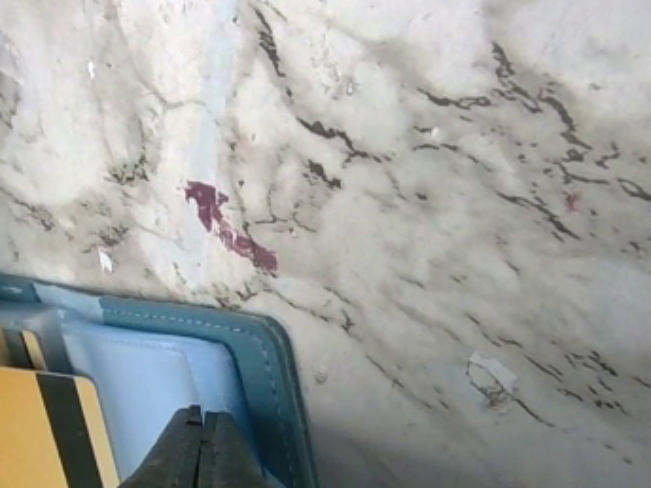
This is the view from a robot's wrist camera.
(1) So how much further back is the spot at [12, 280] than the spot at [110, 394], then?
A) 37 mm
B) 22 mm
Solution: A
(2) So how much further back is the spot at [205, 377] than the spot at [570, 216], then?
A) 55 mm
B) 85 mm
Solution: A
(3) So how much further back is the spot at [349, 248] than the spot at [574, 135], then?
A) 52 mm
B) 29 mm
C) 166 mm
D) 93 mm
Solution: B
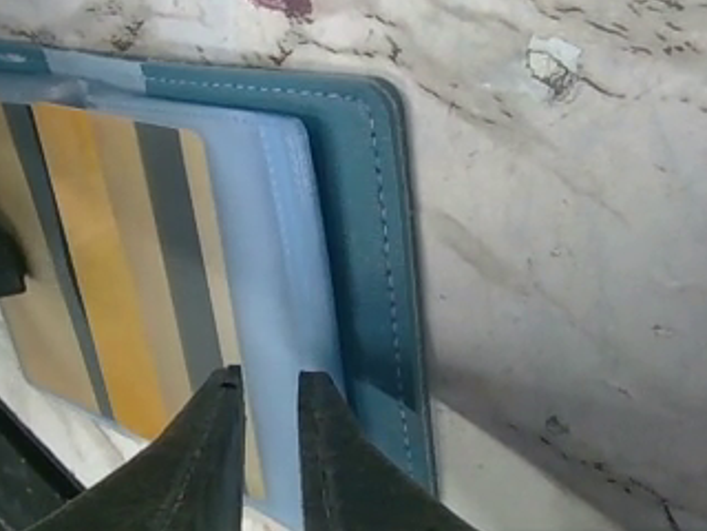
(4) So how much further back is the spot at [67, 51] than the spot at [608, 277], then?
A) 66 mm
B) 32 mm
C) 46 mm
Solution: A
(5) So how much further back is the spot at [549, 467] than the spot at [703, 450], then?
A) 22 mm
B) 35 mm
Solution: A
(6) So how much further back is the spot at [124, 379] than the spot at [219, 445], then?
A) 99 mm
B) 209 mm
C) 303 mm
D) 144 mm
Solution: A
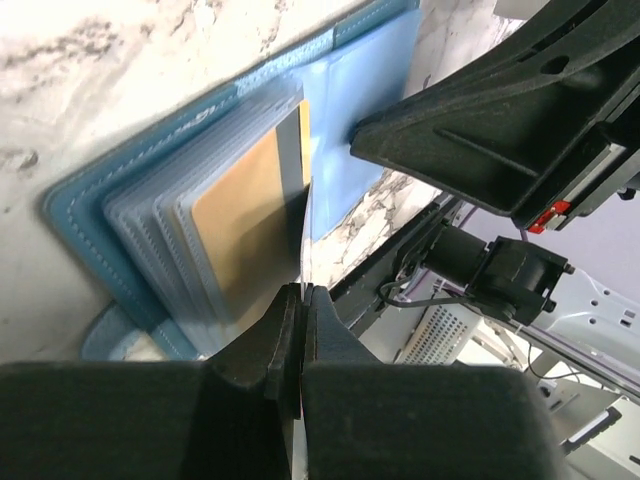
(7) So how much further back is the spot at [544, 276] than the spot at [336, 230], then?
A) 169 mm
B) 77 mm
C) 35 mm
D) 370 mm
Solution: A
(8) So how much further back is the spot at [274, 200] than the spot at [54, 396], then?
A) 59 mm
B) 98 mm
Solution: B
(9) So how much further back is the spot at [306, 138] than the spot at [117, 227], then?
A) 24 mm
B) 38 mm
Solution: B
